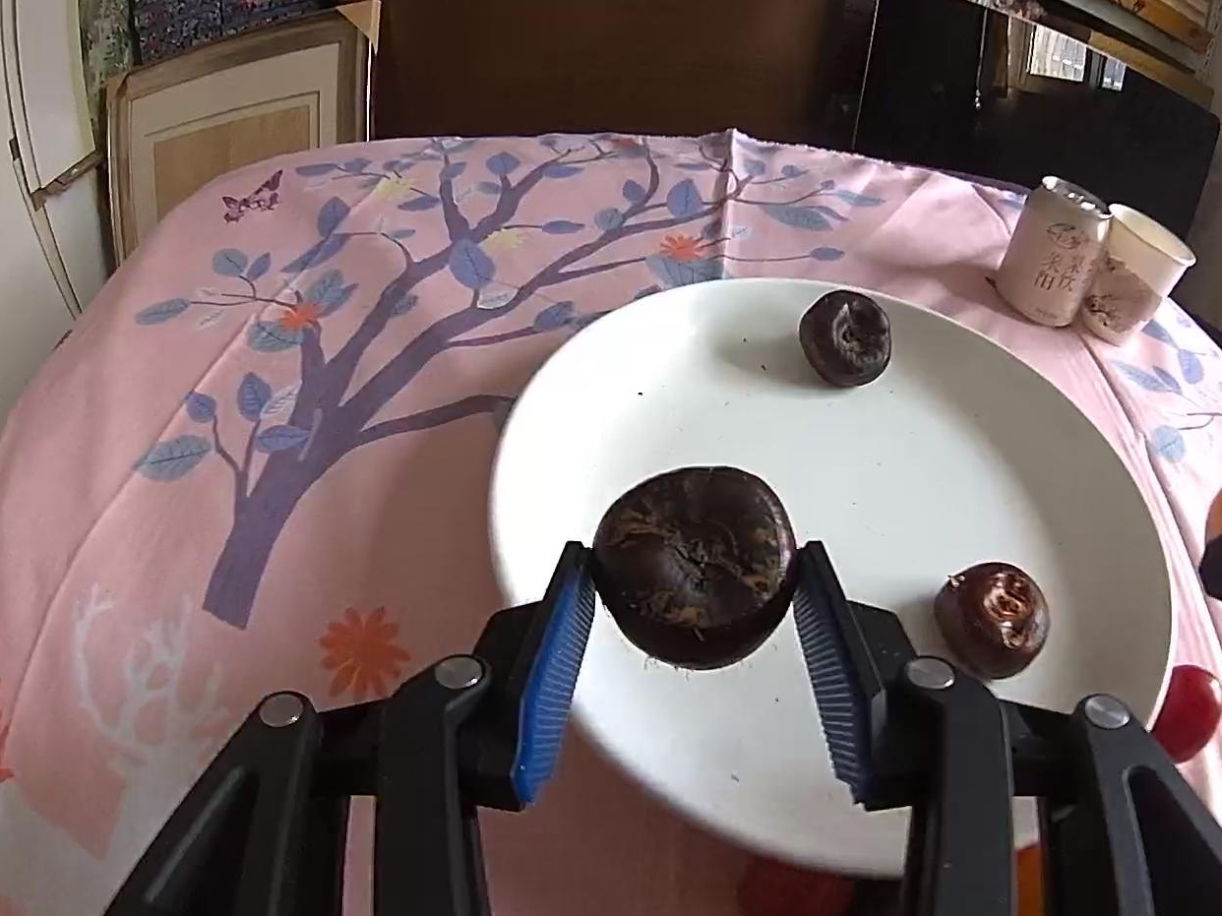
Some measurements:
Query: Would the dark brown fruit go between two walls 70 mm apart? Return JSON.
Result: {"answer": true}
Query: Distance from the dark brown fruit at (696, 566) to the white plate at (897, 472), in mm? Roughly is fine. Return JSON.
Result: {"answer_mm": 156}
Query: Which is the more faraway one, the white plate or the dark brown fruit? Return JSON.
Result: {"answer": "white plate"}
